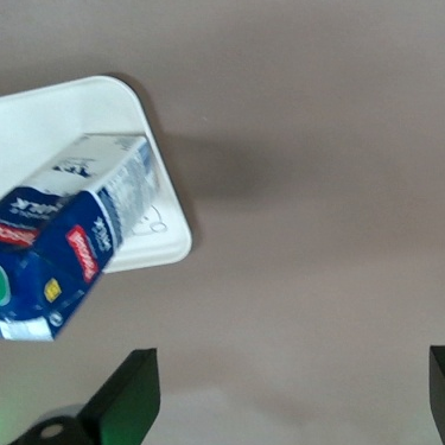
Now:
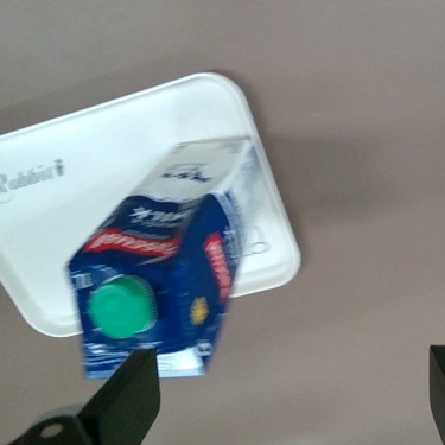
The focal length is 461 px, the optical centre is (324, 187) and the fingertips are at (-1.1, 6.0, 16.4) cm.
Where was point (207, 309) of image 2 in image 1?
[59, 289]
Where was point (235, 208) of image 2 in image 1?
[113, 201]
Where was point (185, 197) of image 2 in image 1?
[65, 191]
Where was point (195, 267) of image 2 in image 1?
[54, 255]
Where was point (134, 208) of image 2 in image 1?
[17, 198]
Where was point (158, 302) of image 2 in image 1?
[11, 283]
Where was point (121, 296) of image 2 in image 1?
out of view
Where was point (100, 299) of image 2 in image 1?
out of view
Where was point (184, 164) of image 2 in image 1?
[76, 158]
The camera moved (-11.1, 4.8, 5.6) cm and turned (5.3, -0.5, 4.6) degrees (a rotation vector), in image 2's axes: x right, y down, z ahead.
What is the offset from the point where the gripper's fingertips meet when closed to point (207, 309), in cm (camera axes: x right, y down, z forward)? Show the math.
In image 1: (59, 289)
Lens distortion: small
Corrected for the turn = (59, 289) rotated by (-5.3, 0.5, -4.6) degrees = (68, 356)
Parallax in x = 68 - 207 = -139 px
Pixels from centre = 68 - 324 = -256 px
Depth = (focal length * move right - pixels from centre * move ahead) / parallax = (461 * (-11.1) - (-256) * 5.6) / (-139) = (-5117.1 - (-1433.6)) / (-139) = -3683.5 / (-139) = 26.5 cm
Right of the camera = (x - centre x) * depth / focal length = (207 - 324) * 26.5 / 461 = -6.7 cm
Down from the camera = (y - centre y) * depth / focal length = (309 - 187) * 26.5 / 461 = 7.0 cm
Offset = (right, down, depth) - fingertips = (-6.7, 7.0, 26.5) - (-1.1, 6.0, 16.4) = (-5.6, 1.0, 10.1) cm
If I closed now, would that point be between the fingertips? no
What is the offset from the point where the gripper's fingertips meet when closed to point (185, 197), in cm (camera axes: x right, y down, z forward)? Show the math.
In image 1: (65, 191)
Lens distortion: small
Corrected for the turn = (65, 191) rotated by (-5.3, 0.5, -4.6) degrees = (71, 254)
Parallax in x = 71 - 185 = -114 px
Pixels from centre = 71 - 324 = -253 px
Depth = (focal length * move right - pixels from centre * move ahead) / parallax = (461 * (-11.1) - (-253) * 5.6) / (-114) = (-5117.1 - (-1416.8)) / (-114) = -3700.3 / (-114) = 32.5 cm
Right of the camera = (x - centre x) * depth / focal length = (185 - 324) * 32.5 / 461 = -9.8 cm
Down from the camera = (y - centre y) * depth / focal length = (197 - 187) * 32.5 / 461 = 0.7 cm
Offset = (right, down, depth) - fingertips = (-9.8, 0.7, 32.5) - (-1.1, 6.0, 16.4) = (-8.7, -5.3, 16.1) cm
If I closed now, would that point be between the fingertips? no
